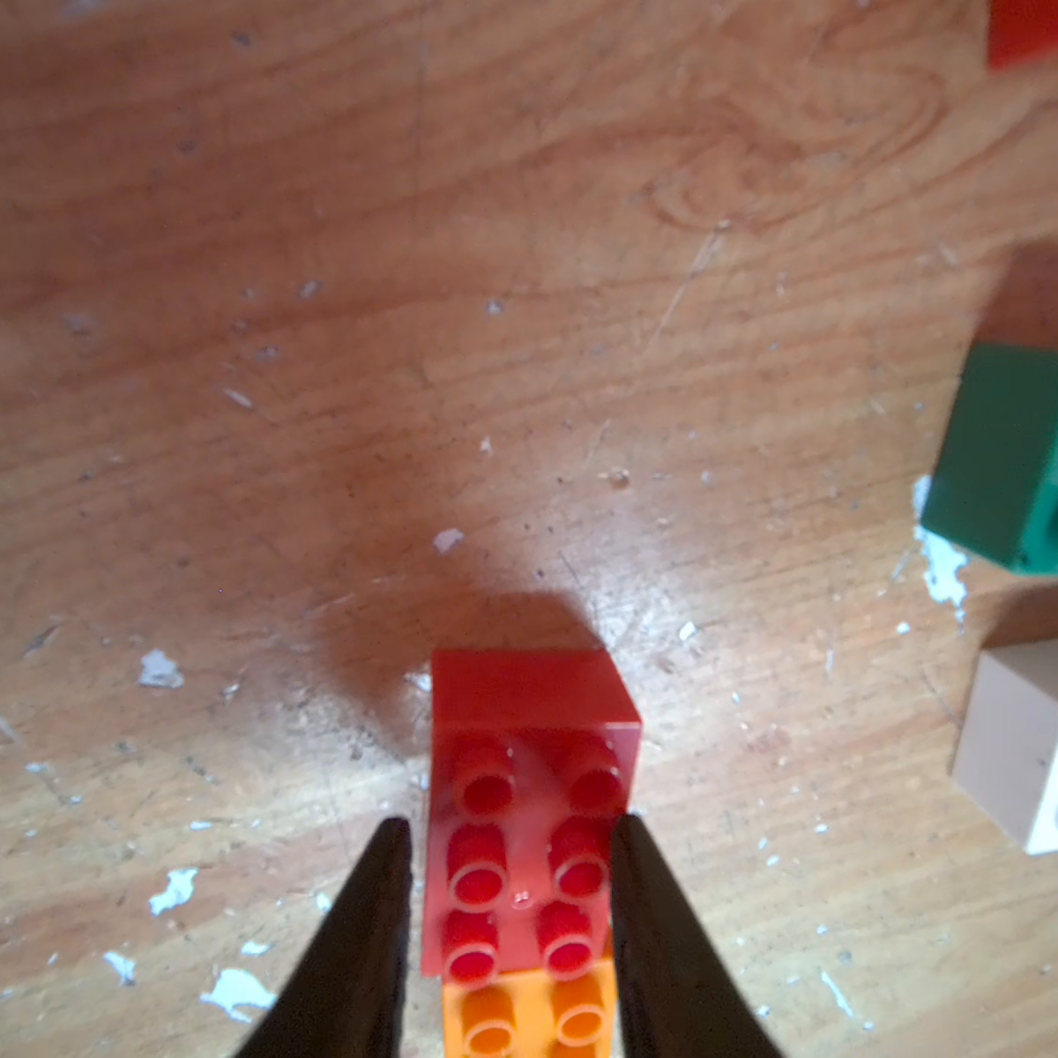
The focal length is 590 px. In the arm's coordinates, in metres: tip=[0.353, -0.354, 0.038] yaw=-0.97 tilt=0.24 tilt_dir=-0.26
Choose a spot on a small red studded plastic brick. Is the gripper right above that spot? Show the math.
Small red studded plastic brick: pixel (527, 806)
Where the gripper would land: (509, 849)
Offset right in the image ≈ 0.002 m
Offset up in the image ≈ 0.011 m
Image right, in the arm's axes = (cos(yaw), sin(yaw)) = (cos(-0.97), sin(-0.97)) = (0.565, -0.825)
Image up, in the arm's axes = (-sin(yaw), cos(yaw)) = (0.825, 0.565)
Move = offset right × image right + offset up × image up = 0.002 × (0.565, -0.825) + 0.011 × (0.825, 0.565) = (0.010, 0.005) m
Goal = tip + move = (0.353, -0.354) + (0.010, 0.005) = (0.363, -0.349) m
Length of the move = √(0.010² + 0.005²) = 0.011 m
Lined up (within 0.02 m)? 0.011 < 0.02, so yes
